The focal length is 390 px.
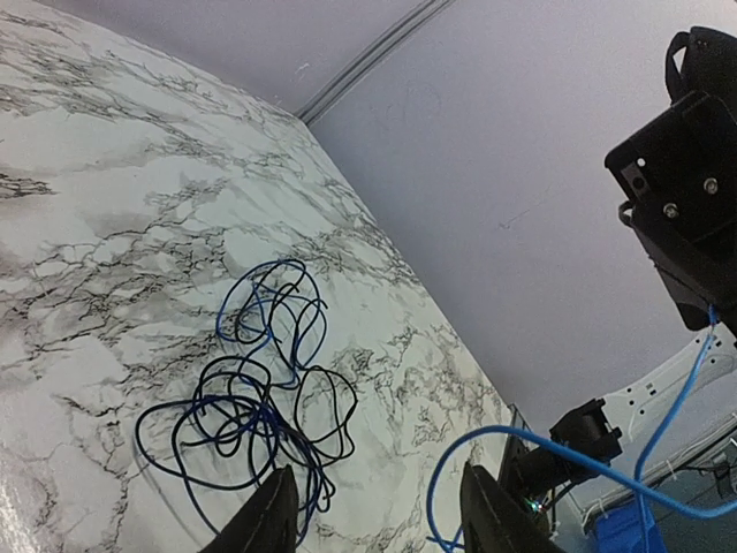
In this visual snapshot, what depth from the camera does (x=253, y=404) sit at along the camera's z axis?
0.22 meters

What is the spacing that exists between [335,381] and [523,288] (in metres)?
0.46

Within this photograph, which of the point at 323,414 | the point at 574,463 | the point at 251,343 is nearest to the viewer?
the point at 251,343

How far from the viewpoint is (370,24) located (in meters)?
0.65

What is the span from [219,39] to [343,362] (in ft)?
1.73

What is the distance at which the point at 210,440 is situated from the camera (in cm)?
17.5

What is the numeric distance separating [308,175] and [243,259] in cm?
28.8

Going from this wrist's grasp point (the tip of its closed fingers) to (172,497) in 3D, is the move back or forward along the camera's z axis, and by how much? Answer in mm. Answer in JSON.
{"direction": "forward", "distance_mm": 50}

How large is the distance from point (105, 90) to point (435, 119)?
582mm

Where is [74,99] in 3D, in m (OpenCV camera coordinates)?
(-0.253, -0.154, 0.232)

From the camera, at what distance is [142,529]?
0.397 ft

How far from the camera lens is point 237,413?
8.13 inches

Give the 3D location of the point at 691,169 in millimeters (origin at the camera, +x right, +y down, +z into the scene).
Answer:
(137, -49, 125)

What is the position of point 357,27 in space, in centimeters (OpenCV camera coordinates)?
(-3.5, -49.9, 64.2)

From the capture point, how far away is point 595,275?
1.970 feet

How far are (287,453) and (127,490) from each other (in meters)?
0.10

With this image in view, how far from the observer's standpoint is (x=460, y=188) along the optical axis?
0.69m

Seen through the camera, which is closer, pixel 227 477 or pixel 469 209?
pixel 227 477

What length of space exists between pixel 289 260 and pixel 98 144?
20.5 cm

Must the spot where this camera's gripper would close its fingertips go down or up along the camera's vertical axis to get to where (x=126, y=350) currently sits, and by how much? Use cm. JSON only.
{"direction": "up", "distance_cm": 1.8}

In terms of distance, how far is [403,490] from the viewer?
275mm

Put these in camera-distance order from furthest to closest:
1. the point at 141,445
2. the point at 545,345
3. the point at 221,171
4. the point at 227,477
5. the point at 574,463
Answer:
the point at 545,345
the point at 574,463
the point at 221,171
the point at 227,477
the point at 141,445

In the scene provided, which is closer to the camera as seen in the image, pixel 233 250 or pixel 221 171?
pixel 233 250

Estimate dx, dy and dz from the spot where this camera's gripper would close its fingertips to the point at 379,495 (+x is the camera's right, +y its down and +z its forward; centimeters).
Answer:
(0.2, 9.8, 15.7)

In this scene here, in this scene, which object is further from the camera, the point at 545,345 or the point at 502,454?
the point at 545,345

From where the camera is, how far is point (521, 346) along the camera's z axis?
0.66 metres

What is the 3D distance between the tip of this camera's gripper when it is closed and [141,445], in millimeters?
124
